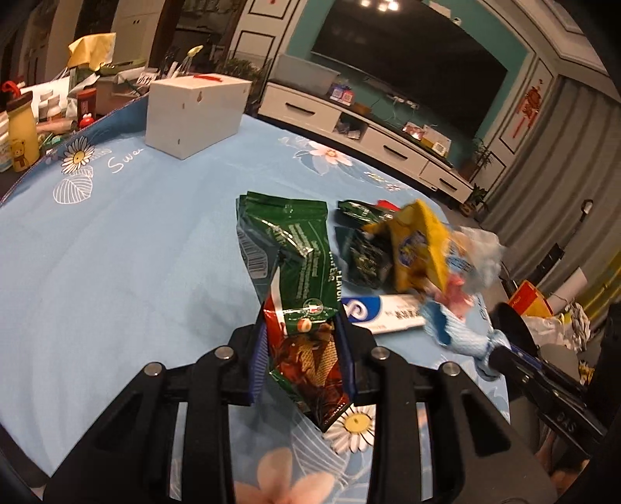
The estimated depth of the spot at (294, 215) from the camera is 109 mm.
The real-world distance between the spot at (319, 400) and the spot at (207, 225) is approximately 211 mm.
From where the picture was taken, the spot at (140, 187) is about 250 mm away.
